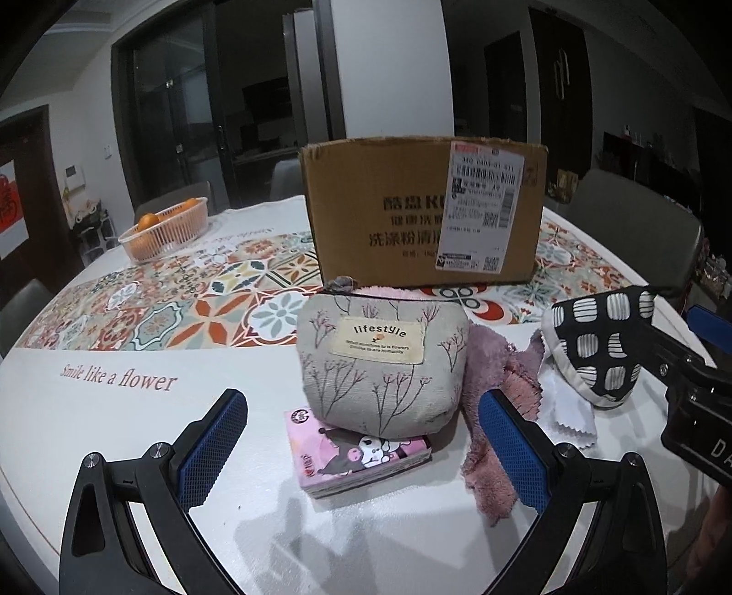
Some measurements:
> A snug case is made for the cardboard box located at [354, 178] and another for the grey fabric pouch. Which case should the gripper reach for to store the grey fabric pouch, the smaller box or the bigger box?
the smaller box
> Compared with the grey fabric pouch, is the cardboard box located at [354, 178] the object that calls for a wider grip from the robot hand?
yes
